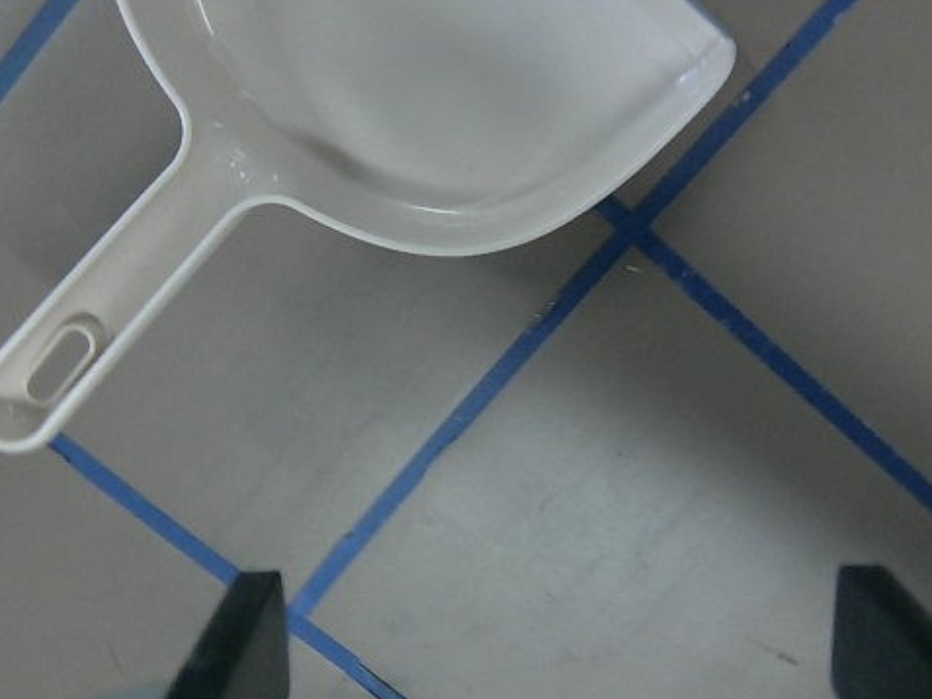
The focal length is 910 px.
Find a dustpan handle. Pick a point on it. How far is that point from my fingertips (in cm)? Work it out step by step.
Where the fingertips would meet: at (559, 578), depth ≈ 15.9 cm
Dustpan handle: at (32, 387), depth ≈ 31.6 cm
Forward = object depth - fingertip depth = 31.6 - 15.9 = 15.7 cm
Right of the fingertips ≈ -17.1 cm
Down from the fingertips ≈ -2.8 cm
Total distance = √(forward² + right² + down²) = √(15.7² + (-17.1)² + (-2.8)²) = 23.4 cm
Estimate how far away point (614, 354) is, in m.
0.40
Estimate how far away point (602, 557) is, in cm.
41.6
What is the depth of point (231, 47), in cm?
36.5
